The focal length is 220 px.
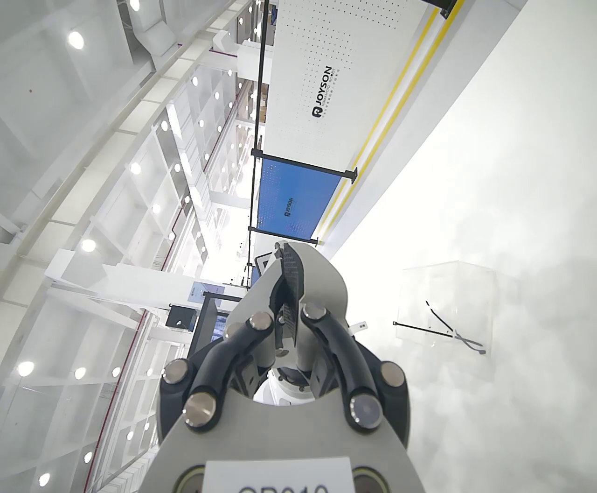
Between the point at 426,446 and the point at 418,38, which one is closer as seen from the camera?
the point at 426,446

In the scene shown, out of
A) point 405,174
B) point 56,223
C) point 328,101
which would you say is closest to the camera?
point 405,174

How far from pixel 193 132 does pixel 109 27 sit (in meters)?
1.823

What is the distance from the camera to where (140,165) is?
121.70 inches

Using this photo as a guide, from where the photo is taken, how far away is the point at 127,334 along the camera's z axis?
3.414 m

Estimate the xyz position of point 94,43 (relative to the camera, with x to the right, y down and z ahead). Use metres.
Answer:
(-2.157, -2.187, 2.192)

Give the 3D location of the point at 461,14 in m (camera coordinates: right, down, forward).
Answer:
(0.880, -1.186, 1.022)

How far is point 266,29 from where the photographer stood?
1388 mm

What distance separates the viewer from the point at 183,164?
4.036 metres

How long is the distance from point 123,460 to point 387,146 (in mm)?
5785

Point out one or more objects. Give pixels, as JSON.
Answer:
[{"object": "clear box", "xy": [472, 279]}]

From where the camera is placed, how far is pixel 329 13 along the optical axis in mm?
1248

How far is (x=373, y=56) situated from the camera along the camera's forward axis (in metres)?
1.403

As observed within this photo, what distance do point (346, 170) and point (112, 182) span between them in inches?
96.02

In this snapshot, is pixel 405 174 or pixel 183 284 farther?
pixel 183 284

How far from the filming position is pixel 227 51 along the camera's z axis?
3.829 metres

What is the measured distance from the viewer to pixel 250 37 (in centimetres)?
490.2

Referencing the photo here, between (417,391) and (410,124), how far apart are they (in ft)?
5.130
